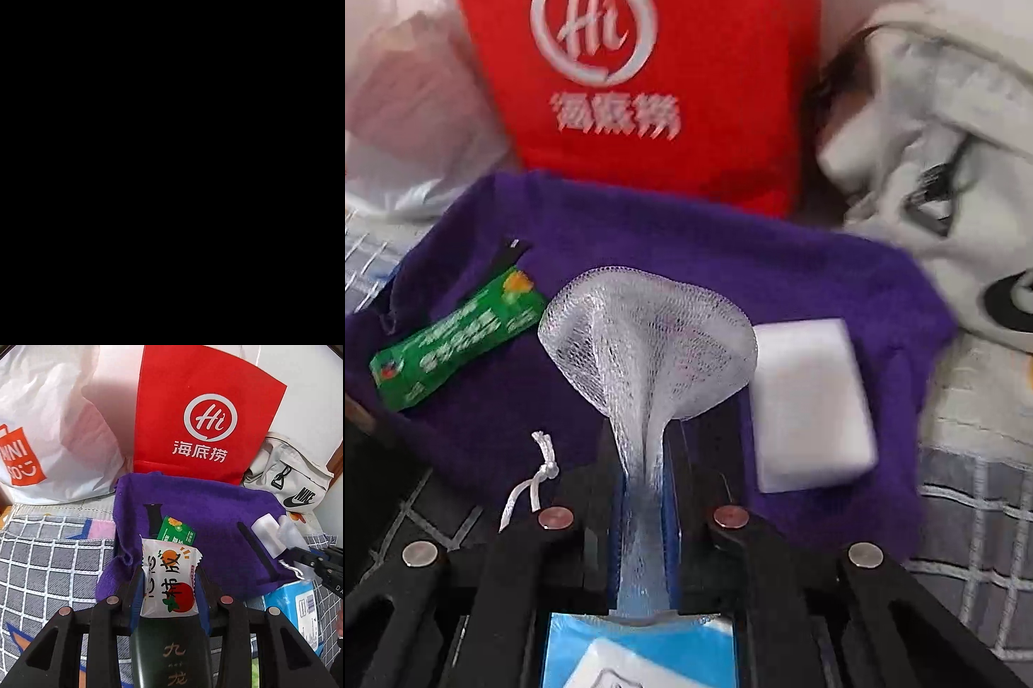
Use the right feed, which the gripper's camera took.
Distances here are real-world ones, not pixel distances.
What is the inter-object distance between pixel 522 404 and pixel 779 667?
0.703 feet

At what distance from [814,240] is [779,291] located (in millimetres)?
38

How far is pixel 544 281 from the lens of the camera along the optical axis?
285mm

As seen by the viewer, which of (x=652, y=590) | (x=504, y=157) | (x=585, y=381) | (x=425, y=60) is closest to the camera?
(x=652, y=590)

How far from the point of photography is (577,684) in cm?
10.9

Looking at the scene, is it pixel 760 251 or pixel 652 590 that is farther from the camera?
pixel 760 251

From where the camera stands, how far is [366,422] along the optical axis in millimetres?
171

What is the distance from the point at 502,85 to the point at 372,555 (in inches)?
13.03

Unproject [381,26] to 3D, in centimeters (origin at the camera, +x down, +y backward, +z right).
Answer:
(-24.3, -20.2, -22.7)

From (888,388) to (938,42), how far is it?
17.9 centimetres

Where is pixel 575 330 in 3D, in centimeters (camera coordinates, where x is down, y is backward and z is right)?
(-0.4, -13.7, -3.6)

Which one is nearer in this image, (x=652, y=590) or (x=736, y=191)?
(x=652, y=590)

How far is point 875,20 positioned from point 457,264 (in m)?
0.330

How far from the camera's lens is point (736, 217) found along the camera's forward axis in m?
0.261

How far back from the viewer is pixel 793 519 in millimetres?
187

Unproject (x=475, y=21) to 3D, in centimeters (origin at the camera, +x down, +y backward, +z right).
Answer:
(-22.4, -21.4, -14.2)

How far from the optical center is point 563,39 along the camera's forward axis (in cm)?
21.0

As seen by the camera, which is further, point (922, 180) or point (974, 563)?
point (922, 180)

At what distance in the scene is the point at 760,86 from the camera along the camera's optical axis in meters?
0.203

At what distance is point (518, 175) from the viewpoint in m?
0.304

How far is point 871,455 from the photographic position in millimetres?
173

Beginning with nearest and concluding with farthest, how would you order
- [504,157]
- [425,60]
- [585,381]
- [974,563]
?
[585,381] < [974,563] < [425,60] < [504,157]

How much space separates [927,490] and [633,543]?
0.160 meters
